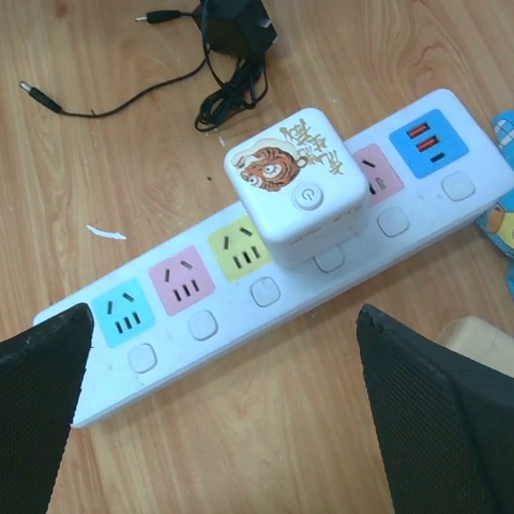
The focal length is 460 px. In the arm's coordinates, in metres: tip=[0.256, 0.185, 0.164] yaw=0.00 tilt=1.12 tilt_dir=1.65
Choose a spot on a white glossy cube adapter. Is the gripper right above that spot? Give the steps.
White glossy cube adapter: at (301, 184)
Going straight down, the gripper lands at: (272, 343)
Error right in the image ≈ 0.025 m
Error up in the image ≈ 0.066 m
Image right, in the arm's axes = (cos(yaw), sin(yaw)) = (cos(0.00), sin(0.00)) = (1.000, 0.000)
Image up, in the arm's axes = (-sin(yaw), cos(yaw)) = (0.000, 1.000)
Move = error right × image right + error up × image up = 0.025 × (1.000, 0.000) + 0.066 × (0.000, 1.000) = (0.025, 0.066) m
New position = tip + move = (0.256, 0.185) + (0.025, 0.066) = (0.281, 0.251) m
Distance to move = √(0.025² + 0.066²) = 0.071 m
Lined up (within 0.02 m)? 0.071 ≥ 0.02, so no
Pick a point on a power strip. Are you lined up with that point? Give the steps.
Power strip: at (203, 293)
Going straight down, the gripper lands at: (272, 343)
Error right in the image ≈ -0.038 m
Error up in the image ≈ 0.028 m
Image right, in the arm's axes = (cos(yaw), sin(yaw)) = (cos(0.00), sin(0.00)) = (1.000, 0.000)
Image up, in the arm's axes = (-sin(yaw), cos(yaw)) = (0.000, 1.000)
Move = error right × image right + error up × image up = -0.038 × (1.000, 0.000) + 0.028 × (0.000, 1.000) = (-0.038, 0.028) m
New position = tip + move = (0.256, 0.185) + (-0.038, 0.028) = (0.218, 0.213) m
Distance to move = √((-0.038)² + 0.028²) = 0.047 m
Lined up (within 0.02 m)? 0.047 ≥ 0.02, so no
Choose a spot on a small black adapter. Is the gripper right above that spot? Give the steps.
Small black adapter: at (241, 34)
Going straight down, the gripper lands at: (272, 343)
Error right in the image ≈ -0.013 m
Error up in the image ≈ 0.199 m
Image right, in the arm's axes = (cos(yaw), sin(yaw)) = (cos(0.00), sin(0.00)) = (1.000, 0.000)
Image up, in the arm's axes = (-sin(yaw), cos(yaw)) = (0.000, 1.000)
Move = error right × image right + error up × image up = -0.013 × (1.000, 0.000) + 0.199 × (0.000, 1.000) = (-0.013, 0.199) m
New position = tip + move = (0.256, 0.185) + (-0.013, 0.199) = (0.243, 0.384) m
Distance to move = √((-0.013)² + 0.199²) = 0.199 m
Lined up (within 0.02 m)? 0.199 ≥ 0.02, so no
